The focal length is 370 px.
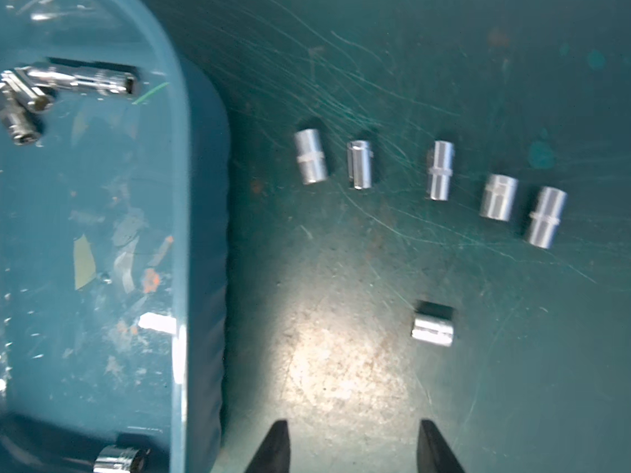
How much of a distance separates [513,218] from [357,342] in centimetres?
9.7

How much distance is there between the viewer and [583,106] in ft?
0.542

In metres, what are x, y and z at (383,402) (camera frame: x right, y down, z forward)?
(0.037, 0.082, 0.195)

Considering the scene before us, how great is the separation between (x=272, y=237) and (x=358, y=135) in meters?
0.065

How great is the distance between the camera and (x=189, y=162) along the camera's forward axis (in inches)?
5.25

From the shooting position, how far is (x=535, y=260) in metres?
0.175

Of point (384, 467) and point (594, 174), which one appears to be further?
point (384, 467)

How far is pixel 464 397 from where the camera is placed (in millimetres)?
187

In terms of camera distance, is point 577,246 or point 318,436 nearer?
point 577,246

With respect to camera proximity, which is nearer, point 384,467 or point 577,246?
point 577,246

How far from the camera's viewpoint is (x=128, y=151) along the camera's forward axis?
20.5cm

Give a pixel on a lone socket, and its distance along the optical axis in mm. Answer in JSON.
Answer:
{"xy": [119, 462], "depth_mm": 213}

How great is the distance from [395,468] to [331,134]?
168mm

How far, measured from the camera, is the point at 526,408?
0.181 metres

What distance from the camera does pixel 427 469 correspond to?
0.083 metres

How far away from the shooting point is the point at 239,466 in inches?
8.39

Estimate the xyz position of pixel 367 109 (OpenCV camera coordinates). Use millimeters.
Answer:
(26, -58, 183)

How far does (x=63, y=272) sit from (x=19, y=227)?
0.034m
